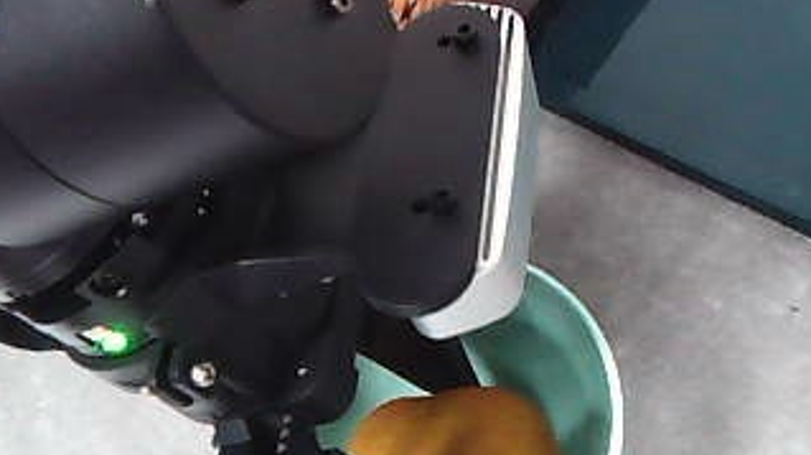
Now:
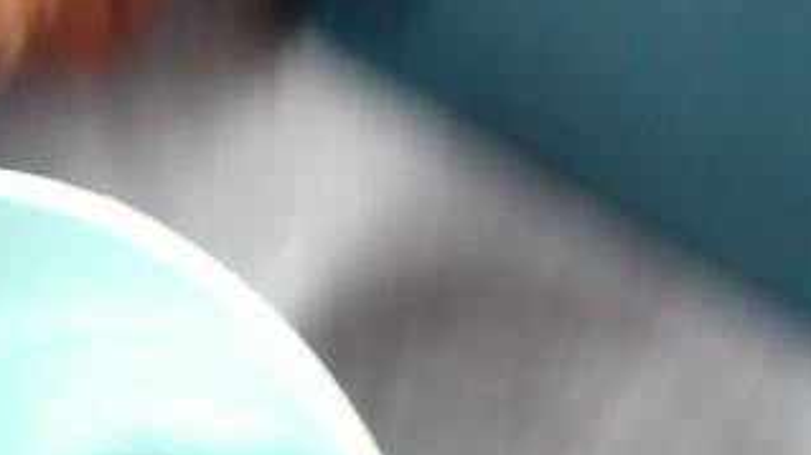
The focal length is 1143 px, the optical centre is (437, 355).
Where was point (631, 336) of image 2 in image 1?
[710, 226]
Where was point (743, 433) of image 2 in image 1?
[767, 272]
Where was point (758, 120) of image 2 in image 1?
[785, 117]
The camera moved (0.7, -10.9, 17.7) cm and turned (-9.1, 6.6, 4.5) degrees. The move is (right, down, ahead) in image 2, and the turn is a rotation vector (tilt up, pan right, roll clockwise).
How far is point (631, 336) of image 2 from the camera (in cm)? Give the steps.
In image 1: (710, 226)
Lens distortion: small
Corrected for the turn = (710, 226) rotated by (9.1, -6.6, -4.5) degrees = (562, 25)
Disparity in y = 25 - 336 = -311 px
Pixels from centre = 25 - 355 = -330 px
Depth = (focal length × move down - pixels from centre × move ahead) / disparity = (1143 × (-10.9) - (-330) × 17.7) / (-311) = (-12458.7 - (-5841)) / (-311) = -6617.7 / (-311) = 21.3 cm
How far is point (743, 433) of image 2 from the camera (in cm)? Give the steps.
In image 1: (767, 272)
Lens distortion: small
Corrected for the turn = (767, 272) rotated by (9.1, -6.6, -4.5) degrees = (620, 70)
Disparity in y = 70 - 433 = -363 px
Pixels from centre = 70 - 355 = -285 px
Depth = (focal length × move down - pixels from centre × move ahead) / disparity = (1143 × (-10.9) - (-285) × 17.7) / (-363) = (-12458.7 - (-5044.5)) / (-363) = -7414.2 / (-363) = 20.4 cm
